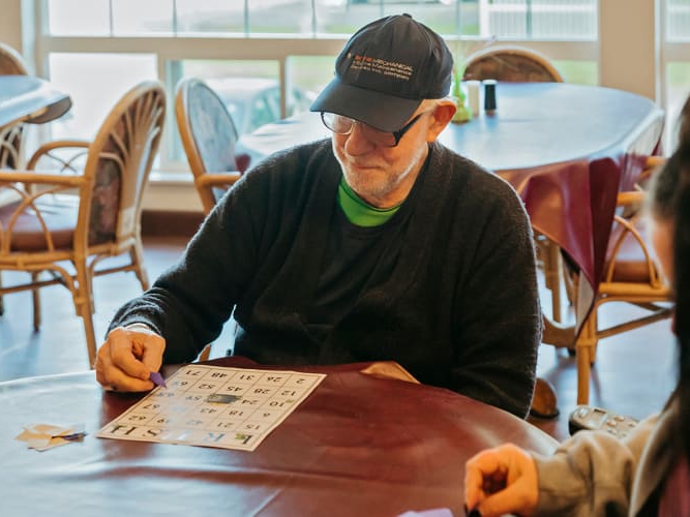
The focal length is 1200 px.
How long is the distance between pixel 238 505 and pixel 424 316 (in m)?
0.67

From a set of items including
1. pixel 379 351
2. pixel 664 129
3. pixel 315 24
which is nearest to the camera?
pixel 379 351

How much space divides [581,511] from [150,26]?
16.6ft

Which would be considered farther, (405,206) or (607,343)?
(607,343)

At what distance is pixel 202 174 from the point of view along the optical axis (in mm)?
3379

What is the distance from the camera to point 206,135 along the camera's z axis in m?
3.60

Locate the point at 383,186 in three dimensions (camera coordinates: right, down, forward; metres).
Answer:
(0.06, -0.11, 1.87)

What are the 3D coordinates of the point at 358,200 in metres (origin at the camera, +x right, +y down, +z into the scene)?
(0.02, -0.09, 1.93)

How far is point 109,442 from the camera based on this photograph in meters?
1.40

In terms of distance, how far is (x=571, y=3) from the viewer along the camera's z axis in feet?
17.6

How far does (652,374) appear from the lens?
3.79 m

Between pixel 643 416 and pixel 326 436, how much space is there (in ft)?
6.98

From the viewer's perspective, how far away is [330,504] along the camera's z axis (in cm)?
124

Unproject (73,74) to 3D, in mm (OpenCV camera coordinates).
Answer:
(-1369, -928, 6007)

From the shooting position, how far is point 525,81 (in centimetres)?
470

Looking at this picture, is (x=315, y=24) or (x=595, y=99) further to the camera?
(x=315, y=24)

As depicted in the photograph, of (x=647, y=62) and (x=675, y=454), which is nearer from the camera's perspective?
(x=675, y=454)

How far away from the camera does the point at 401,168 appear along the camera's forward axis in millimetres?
1875

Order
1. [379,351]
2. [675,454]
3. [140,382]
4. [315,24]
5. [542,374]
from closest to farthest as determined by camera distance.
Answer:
[675,454], [140,382], [379,351], [542,374], [315,24]

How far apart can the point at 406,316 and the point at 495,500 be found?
0.70 m

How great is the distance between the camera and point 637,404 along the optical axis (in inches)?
138

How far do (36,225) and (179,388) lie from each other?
2.26 metres

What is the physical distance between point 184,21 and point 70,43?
1.93ft
